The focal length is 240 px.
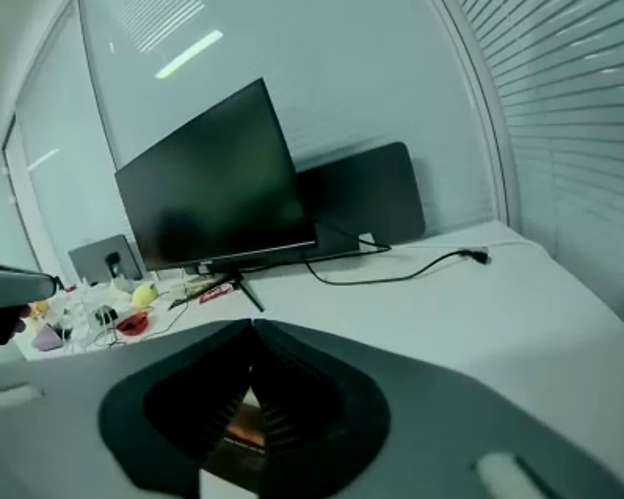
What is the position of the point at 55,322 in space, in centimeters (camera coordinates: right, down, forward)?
(-88.4, 31.4, 54.6)

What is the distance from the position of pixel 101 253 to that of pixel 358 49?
1358 mm

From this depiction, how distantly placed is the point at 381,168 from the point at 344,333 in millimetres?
354

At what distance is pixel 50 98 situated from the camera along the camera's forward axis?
63.1cm

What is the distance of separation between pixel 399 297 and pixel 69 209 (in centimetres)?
161.7

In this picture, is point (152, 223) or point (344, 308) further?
point (152, 223)

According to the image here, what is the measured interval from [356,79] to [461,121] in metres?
0.268

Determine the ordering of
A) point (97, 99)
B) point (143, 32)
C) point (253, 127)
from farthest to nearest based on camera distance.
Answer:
point (97, 99) → point (143, 32) → point (253, 127)

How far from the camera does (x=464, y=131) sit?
1.603 ft

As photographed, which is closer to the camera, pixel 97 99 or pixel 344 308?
pixel 344 308

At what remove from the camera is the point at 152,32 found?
470 mm

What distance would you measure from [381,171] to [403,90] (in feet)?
0.669

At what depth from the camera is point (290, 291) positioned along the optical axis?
21.98 inches

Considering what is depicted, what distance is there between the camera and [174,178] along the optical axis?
0.506 metres

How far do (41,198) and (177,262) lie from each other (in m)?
1.557

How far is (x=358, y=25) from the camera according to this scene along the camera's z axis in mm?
423

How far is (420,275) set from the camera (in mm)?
461

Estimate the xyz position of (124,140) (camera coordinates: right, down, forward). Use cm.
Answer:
(-71.3, -40.8, 66.7)

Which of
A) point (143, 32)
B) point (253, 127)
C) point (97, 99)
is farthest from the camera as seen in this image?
point (97, 99)

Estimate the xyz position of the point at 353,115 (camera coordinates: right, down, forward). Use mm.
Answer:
(112, -318, 523)

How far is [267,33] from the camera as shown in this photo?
457 millimetres

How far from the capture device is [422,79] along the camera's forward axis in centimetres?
45.8

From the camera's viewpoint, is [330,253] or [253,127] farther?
[330,253]
